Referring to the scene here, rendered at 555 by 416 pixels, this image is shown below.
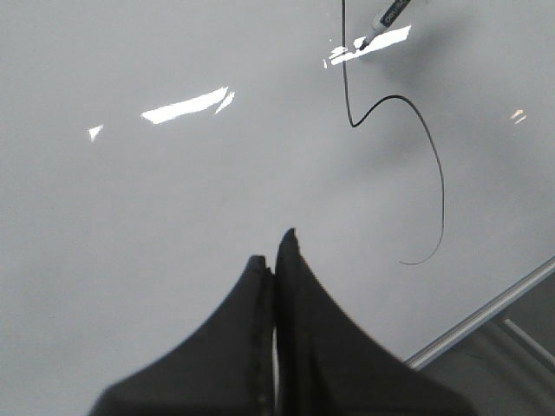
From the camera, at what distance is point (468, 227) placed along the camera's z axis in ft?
1.460

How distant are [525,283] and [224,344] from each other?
530 millimetres

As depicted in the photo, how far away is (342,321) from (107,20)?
289 millimetres

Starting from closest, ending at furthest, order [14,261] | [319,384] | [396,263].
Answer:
1. [319,384]
2. [14,261]
3. [396,263]

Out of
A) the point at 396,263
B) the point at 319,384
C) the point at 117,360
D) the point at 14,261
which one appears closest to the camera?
the point at 319,384

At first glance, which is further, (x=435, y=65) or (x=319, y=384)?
(x=435, y=65)

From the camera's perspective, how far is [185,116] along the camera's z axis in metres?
0.324

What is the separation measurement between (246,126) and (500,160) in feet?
0.940

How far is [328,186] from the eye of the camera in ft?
1.227

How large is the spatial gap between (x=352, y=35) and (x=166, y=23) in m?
0.159

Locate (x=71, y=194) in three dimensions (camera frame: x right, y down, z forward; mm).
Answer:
(-143, 4, 295)

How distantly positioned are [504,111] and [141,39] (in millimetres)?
365

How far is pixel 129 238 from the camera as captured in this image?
0.312m

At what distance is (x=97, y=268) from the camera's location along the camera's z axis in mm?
304

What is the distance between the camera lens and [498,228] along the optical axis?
0.463 metres

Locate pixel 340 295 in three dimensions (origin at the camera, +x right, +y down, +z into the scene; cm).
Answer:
(5.6, 9.6, 38.4)

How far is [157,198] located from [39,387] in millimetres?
150

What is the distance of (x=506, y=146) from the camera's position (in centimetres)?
45.7

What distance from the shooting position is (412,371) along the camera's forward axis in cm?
6.8

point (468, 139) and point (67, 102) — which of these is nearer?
point (67, 102)

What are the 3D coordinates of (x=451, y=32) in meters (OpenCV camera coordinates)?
(0.168, -0.151, 0.415)

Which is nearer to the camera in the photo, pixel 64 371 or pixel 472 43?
pixel 64 371

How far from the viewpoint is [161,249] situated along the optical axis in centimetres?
32.1
